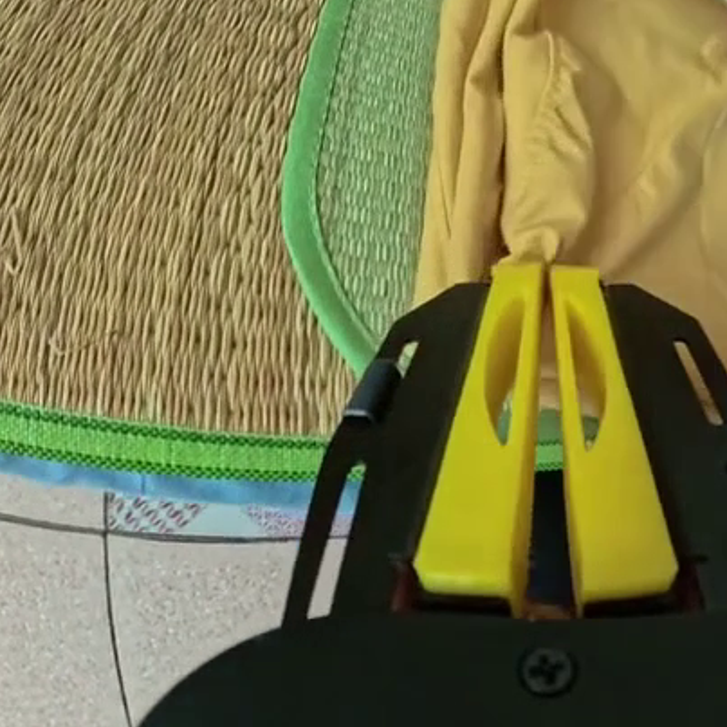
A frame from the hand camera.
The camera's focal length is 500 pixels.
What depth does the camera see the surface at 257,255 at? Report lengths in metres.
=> 0.266
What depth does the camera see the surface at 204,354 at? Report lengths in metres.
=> 0.250
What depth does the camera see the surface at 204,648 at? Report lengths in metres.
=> 0.902
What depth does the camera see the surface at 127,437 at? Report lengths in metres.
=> 0.231
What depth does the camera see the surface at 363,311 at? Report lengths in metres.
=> 0.275
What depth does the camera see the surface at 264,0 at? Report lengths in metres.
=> 0.285
